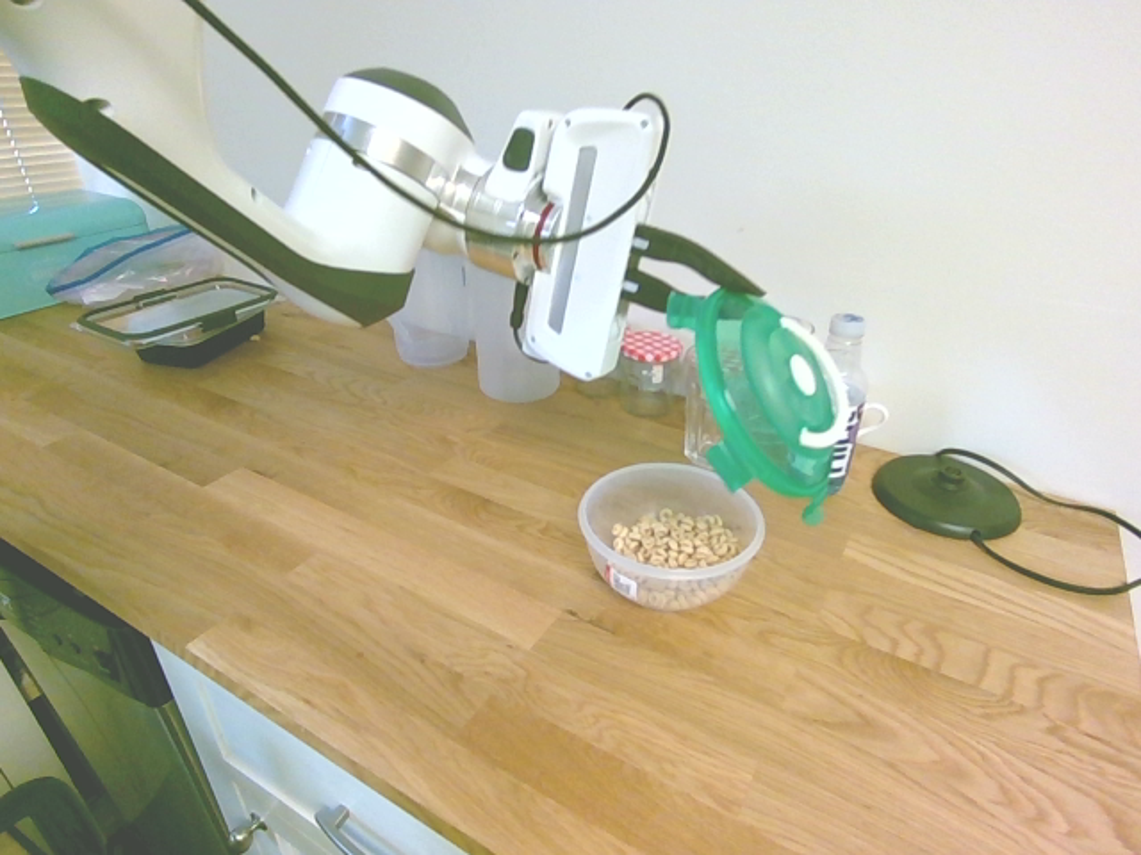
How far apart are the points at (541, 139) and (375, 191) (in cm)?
12.4
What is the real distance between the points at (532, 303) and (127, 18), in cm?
31.8
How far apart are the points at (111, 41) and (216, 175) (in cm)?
8.0
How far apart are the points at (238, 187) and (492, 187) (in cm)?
18.9
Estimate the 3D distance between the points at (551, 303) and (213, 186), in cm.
25.6
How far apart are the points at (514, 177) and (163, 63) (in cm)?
24.3
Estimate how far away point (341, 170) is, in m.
0.464
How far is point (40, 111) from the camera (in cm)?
32.4
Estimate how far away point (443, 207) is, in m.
0.529
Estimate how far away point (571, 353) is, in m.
0.560
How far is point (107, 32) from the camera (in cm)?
29.3
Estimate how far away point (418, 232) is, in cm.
50.3
